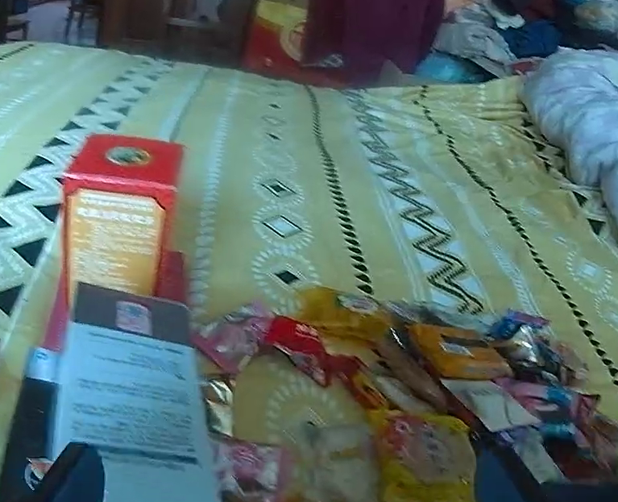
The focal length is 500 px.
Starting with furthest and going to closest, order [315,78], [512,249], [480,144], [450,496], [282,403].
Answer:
[315,78] > [480,144] > [512,249] > [282,403] > [450,496]

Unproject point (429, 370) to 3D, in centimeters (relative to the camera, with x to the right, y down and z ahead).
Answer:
(10.5, 10.0, 40.6)

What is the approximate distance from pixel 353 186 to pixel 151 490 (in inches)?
25.45

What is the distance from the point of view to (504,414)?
1.146 feet

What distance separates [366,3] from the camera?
4.815 feet

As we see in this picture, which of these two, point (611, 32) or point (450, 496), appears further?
point (611, 32)

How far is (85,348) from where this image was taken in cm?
18.7

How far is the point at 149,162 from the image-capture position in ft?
1.025

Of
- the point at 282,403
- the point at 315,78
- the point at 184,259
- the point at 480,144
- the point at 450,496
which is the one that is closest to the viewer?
the point at 450,496

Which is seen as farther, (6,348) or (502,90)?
(502,90)

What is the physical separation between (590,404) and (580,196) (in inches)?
27.81

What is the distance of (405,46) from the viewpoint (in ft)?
5.091

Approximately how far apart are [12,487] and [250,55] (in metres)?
1.689

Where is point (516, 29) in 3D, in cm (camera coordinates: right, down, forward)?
(70.7, -77.6, 146.3)

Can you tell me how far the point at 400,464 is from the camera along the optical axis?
300mm

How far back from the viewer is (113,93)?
0.851m

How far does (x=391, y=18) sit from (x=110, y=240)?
1.471m

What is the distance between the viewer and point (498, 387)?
1.243ft

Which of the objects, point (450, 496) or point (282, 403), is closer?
point (450, 496)

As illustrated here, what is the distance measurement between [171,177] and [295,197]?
0.372m

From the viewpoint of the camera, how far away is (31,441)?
19.6 centimetres

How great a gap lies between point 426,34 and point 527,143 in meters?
0.603

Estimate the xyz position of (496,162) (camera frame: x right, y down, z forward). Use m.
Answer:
(0.439, -0.217, 1.091)
